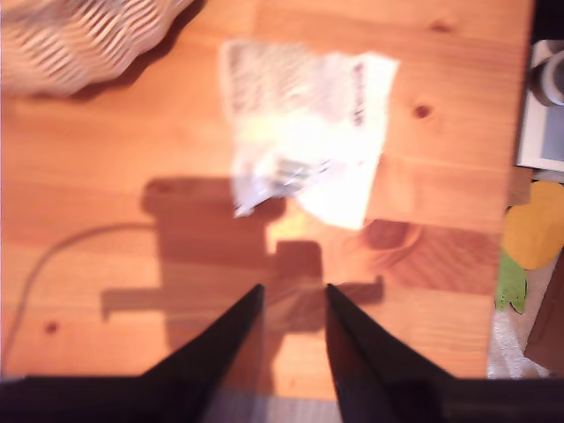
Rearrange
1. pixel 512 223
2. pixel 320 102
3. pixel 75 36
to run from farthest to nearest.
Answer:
pixel 512 223 → pixel 320 102 → pixel 75 36

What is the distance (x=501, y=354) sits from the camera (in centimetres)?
111.4

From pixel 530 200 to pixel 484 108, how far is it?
34.96 inches

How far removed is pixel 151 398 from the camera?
0.176ft

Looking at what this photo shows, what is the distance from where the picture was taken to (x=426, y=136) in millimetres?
288

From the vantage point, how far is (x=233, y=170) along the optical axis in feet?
0.818

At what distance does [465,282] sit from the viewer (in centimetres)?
29.0

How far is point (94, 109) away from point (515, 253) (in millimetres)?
1075

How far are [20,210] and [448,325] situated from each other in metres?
0.306

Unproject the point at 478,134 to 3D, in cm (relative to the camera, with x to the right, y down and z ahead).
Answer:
(13.9, -5.8, 29.1)

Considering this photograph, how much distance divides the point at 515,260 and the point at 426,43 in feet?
3.085

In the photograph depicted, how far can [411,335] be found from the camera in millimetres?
287

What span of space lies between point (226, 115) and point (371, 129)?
10.1 cm

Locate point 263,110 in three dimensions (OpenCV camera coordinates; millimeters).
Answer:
(-15, -61, 236)

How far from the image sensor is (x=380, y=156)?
28.5 cm

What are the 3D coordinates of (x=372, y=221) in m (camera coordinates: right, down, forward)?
(0.060, 0.006, 0.285)

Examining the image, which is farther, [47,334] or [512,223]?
[512,223]

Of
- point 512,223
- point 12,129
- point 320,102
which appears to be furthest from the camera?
point 512,223

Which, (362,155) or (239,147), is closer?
(239,147)

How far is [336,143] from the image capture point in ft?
0.808

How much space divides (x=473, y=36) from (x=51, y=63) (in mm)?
276

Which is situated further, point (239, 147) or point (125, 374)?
point (125, 374)

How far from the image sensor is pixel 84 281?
26.9 cm
